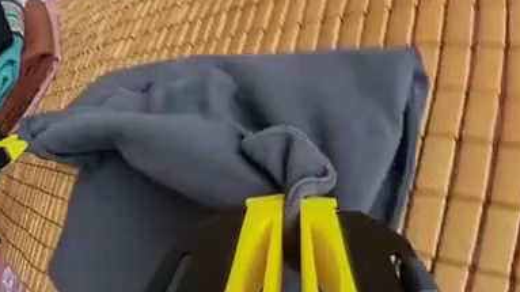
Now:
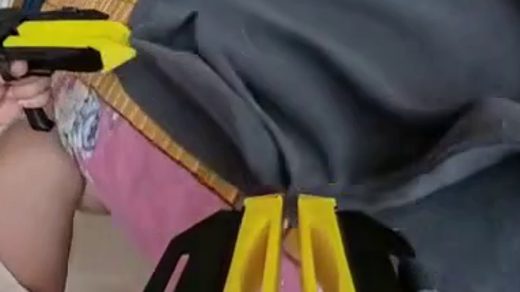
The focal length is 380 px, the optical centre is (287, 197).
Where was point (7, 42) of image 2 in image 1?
moved
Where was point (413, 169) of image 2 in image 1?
out of view
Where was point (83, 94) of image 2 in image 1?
out of view
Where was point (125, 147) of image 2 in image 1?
out of view
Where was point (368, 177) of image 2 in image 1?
out of view
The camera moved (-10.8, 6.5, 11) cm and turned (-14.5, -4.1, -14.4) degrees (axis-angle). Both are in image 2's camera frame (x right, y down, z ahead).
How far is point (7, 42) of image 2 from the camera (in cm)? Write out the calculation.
Match in image 1: it moved, so can't triangulate
Estimated depth: about 22.6 cm
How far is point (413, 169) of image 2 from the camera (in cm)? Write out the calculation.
Match in image 1: out of view, so can't triangulate
Estimated depth: about 17.8 cm
